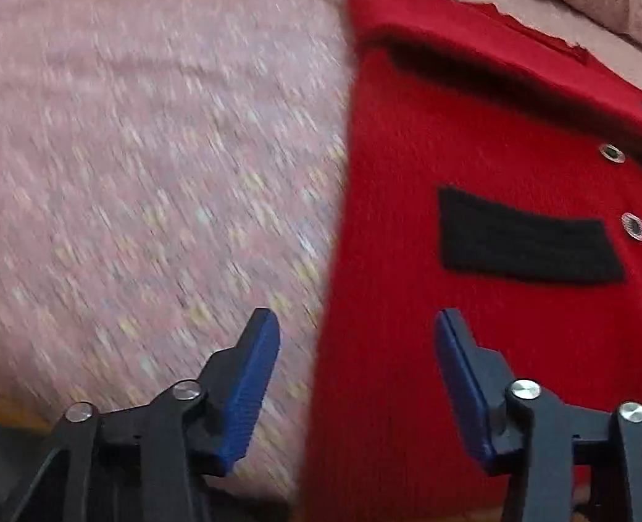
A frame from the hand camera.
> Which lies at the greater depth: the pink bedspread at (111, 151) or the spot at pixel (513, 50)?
the spot at pixel (513, 50)
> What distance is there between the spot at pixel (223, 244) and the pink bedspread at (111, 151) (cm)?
8.2 centimeters
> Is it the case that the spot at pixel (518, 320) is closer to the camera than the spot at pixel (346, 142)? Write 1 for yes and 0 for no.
1
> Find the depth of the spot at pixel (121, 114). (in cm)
17.9 centimeters
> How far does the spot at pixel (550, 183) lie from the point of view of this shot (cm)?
20.0 centimeters
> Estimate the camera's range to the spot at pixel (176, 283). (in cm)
14.4 centimeters
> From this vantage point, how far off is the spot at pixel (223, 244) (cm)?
15.5 centimeters
